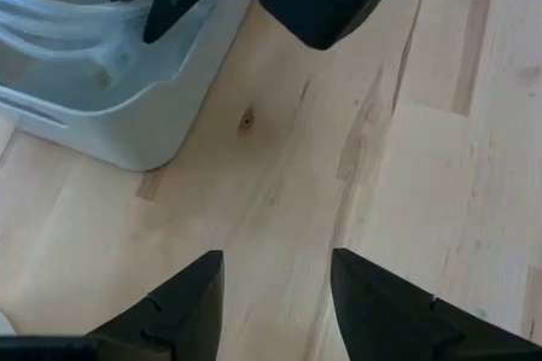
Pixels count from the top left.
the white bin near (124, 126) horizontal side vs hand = left
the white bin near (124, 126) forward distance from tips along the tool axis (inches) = 3
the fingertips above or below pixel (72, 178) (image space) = below
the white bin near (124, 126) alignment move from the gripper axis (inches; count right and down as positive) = (-2, -1)
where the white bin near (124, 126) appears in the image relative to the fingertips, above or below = above
